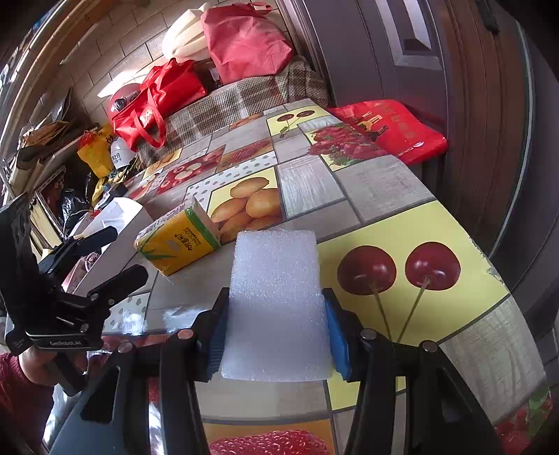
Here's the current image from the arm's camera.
How far from the camera would you say point (438, 143) is, in cm? No need to be exact. Reply in plain English.
Answer:
In camera coordinates, point (438, 143) has a depth of 35 centimetres.
what is distance of point (257, 270) to the camera
In cm, please. No need to be exact. Reply in plain English.
Answer:
The depth of point (257, 270) is 12 centimetres.
How far is point (274, 55) away from point (440, 267), in cm? No need to be exact. Reply in plain English.
Answer:
In the real scene, point (274, 55) and point (440, 267) are separated by 66 centimetres, point to point.
